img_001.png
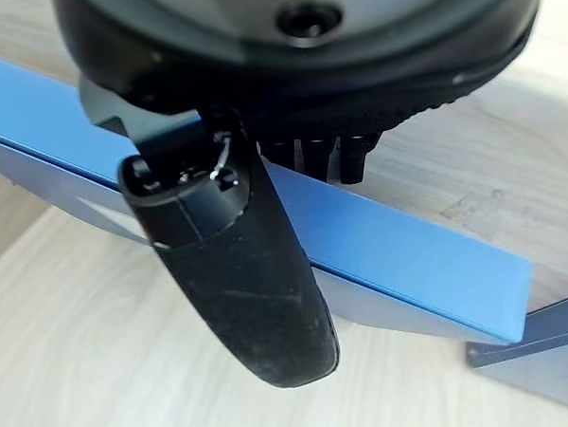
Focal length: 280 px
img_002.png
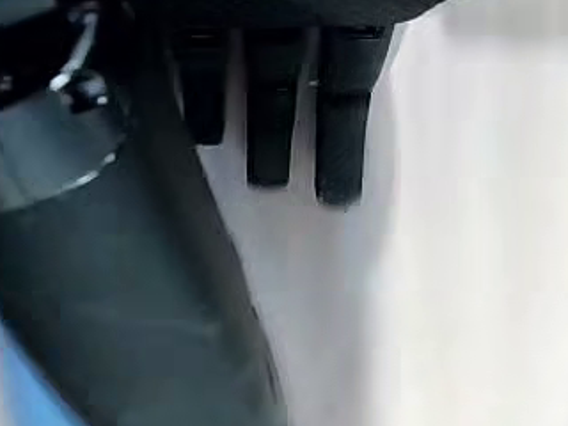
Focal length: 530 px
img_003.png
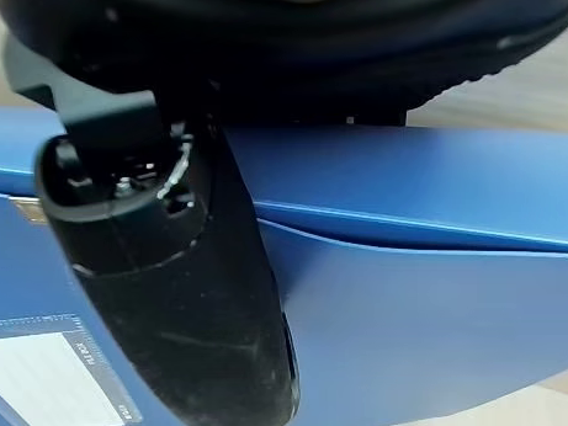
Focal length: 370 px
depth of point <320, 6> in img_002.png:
2.7 in
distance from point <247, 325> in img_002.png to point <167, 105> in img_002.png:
1.4 in
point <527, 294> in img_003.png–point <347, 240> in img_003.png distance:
1.8 in
